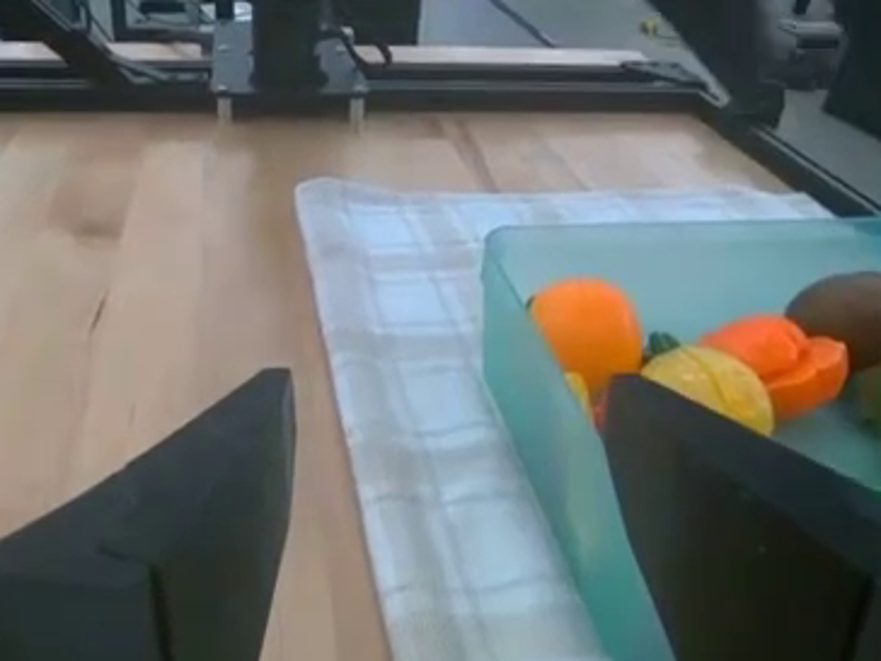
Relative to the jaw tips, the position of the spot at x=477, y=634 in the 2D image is lower.
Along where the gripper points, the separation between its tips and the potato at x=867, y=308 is 8.8in.
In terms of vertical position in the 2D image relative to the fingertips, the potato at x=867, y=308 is further up.
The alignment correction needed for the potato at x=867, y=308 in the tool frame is 8.3in to the right and 2.9in down.
